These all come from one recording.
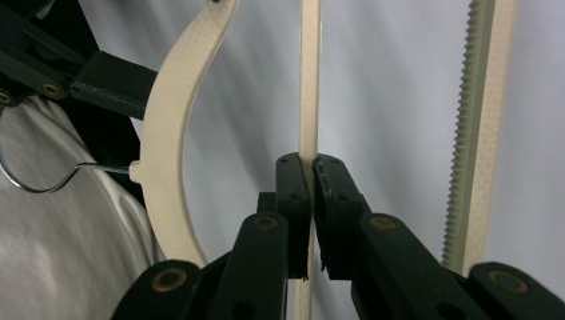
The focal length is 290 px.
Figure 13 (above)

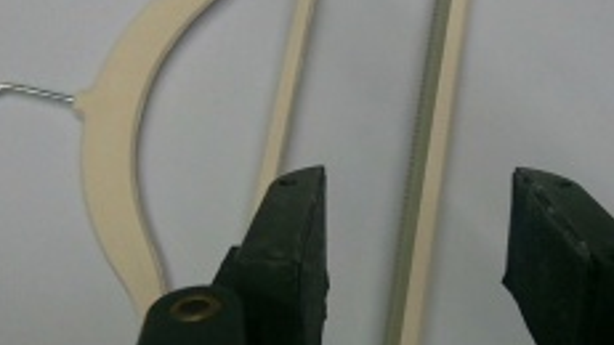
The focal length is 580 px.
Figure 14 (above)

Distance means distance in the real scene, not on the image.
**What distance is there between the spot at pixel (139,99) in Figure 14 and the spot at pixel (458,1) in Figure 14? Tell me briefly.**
About 4.9 inches, straight-line.

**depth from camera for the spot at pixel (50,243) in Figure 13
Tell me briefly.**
Roughly 8.4 inches.

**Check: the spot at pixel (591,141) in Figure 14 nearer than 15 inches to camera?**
yep

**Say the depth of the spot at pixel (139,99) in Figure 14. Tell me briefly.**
8.5 inches.

